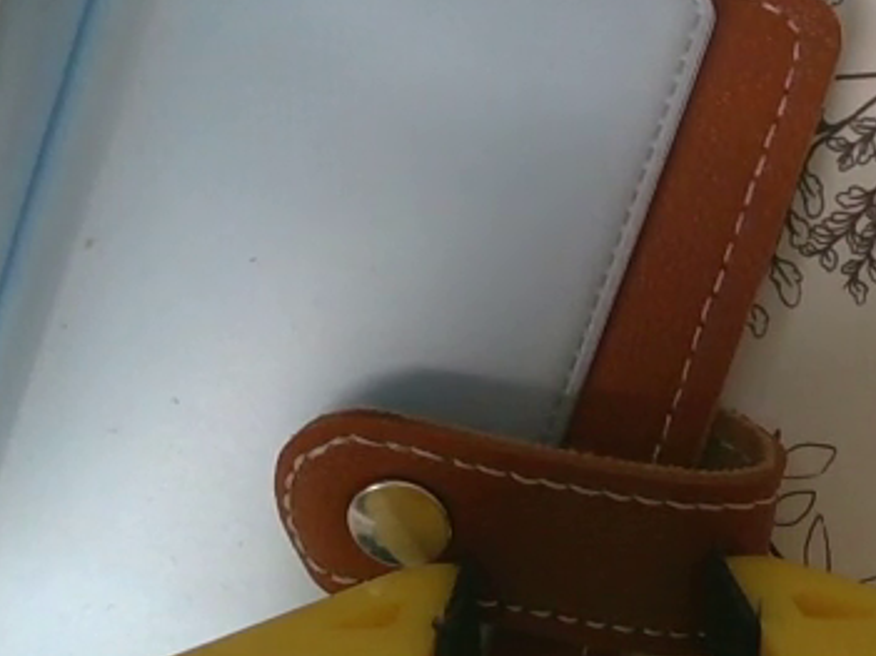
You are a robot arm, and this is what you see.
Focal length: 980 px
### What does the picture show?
A close-up of yellow gripper fingers at a brown leather strap with a metal snap and pale stitching, on a smooth silvery-grey item with a brown stitched edge.

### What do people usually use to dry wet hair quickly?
A hair dryer

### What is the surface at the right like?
Pale, with dark leafy line drawings

### The snap strap @ column 527, row 510 within 4 cm of the fingers' ends? Reply YES or NO.
YES.

